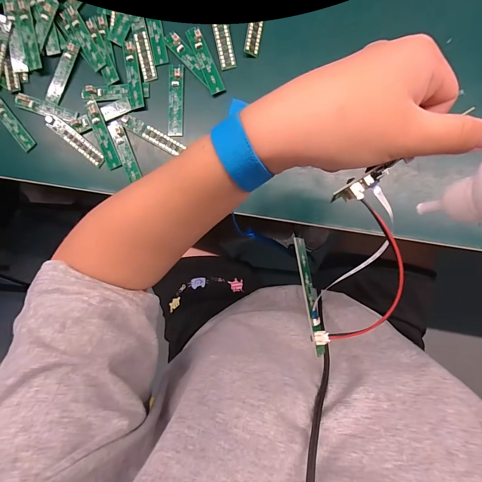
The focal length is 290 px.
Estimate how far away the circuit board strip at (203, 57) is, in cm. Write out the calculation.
Endpoints: (190, 28), (219, 93)
Actual size ~ 8.4 cm
Size in the image = sqrt((219 - 190)**2 + (93 - 28)**2) = 71 px
Depth = focal length * actual size / size in the image = 290 * 8.4 / 71 = 34.3 cm
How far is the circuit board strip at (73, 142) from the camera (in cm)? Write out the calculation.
Endpoints: (45, 115), (103, 163)
Actual size ~ 9.2 cm
Size in the image = sqrt((103 - 45)**2 + (163 - 115)**2) = 75 px
Depth = focal length * actual size / size in the image = 290 * 9.2 / 75 = 35.6 cm
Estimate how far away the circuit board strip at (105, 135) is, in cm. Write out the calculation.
Endpoints: (88, 100), (116, 168)
Actual size ~ 8.9 cm
Size in the image = sqrt((116 - 88)**2 + (168 - 100)**2) = 74 px
Depth = focal length * actual size / size in the image = 290 * 8.9 / 74 = 34.9 cm
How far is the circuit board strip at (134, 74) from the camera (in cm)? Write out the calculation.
Endpoints: (128, 39), (138, 109)
Actual size ~ 8.4 cm
Size in the image = sqrt((138 - 128)**2 + (109 - 39)**2) = 71 px
Depth = focal length * actual size / size in the image = 290 * 8.4 / 71 = 34.3 cm
